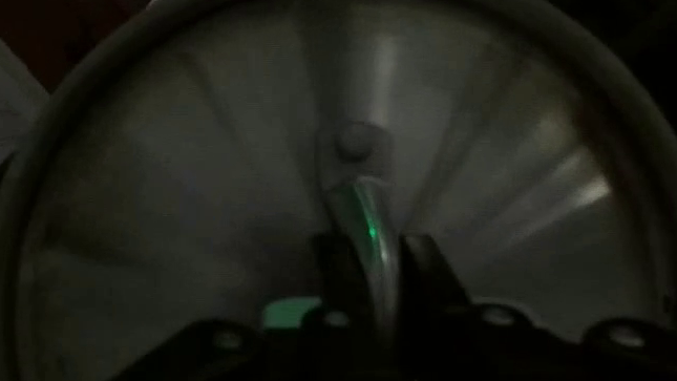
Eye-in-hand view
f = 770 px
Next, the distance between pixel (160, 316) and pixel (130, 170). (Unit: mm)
Around 38 millimeters.
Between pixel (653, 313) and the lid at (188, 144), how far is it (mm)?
Around 121 millimeters.
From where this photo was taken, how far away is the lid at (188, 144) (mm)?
Around 193 millimeters.
